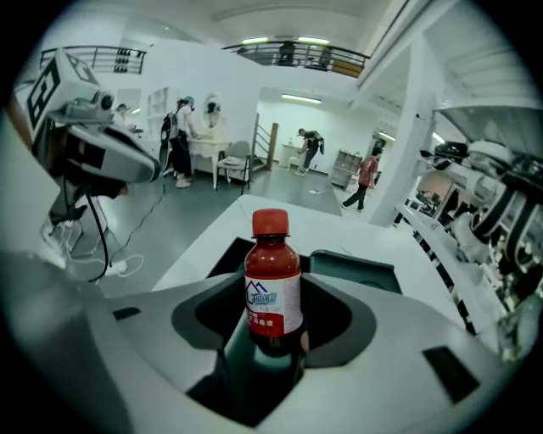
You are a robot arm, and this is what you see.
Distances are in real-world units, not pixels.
The estimated distance from pixel <215, 213> to pixel <243, 240> is 156 cm.
The estimated distance from pixel <267, 97> to pixel <202, 201> is 433 cm.
The estimated distance from pixel <391, 206> to pixel <197, 134> is 273 cm.
From the lens, pixel <267, 97> is about 360 cm away.
Relative to the camera, pixel <202, 201> is deeper than pixel <391, 206> by 87 cm.
The photo places pixel <243, 240> at a depth of 20 cm.
From the lens, pixel <197, 134> is about 174 cm away.
